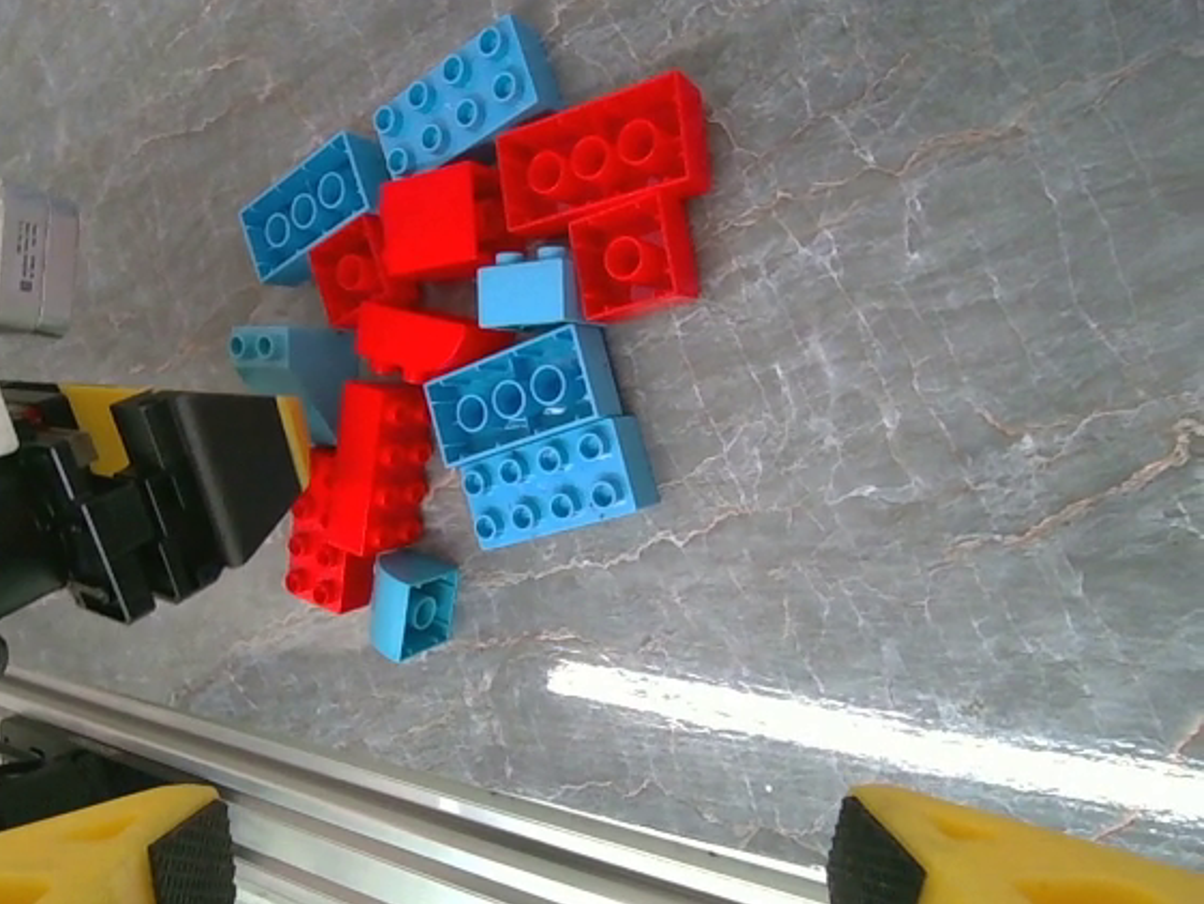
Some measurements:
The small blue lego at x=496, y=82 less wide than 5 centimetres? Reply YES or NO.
YES
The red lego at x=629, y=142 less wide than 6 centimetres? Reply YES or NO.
YES
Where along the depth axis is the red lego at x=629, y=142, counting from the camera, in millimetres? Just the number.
253
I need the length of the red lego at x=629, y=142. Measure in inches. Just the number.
2.6
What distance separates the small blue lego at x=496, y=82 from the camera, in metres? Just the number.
0.272
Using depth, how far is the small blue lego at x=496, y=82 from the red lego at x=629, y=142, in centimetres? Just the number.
5.3
